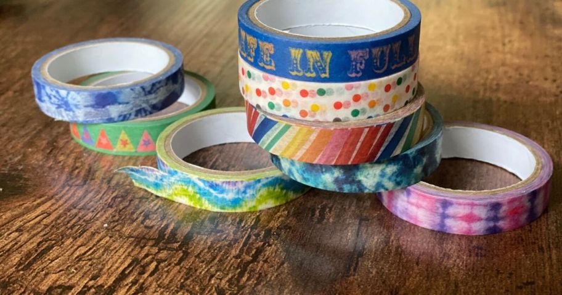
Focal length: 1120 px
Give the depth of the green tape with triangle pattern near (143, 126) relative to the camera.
35.7 centimetres
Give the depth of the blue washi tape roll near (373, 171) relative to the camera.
30.9 centimetres
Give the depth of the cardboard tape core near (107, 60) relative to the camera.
40.2 centimetres
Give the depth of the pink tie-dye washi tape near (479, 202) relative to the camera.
30.4 centimetres
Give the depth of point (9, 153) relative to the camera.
35.8 centimetres
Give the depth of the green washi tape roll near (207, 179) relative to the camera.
31.9 centimetres
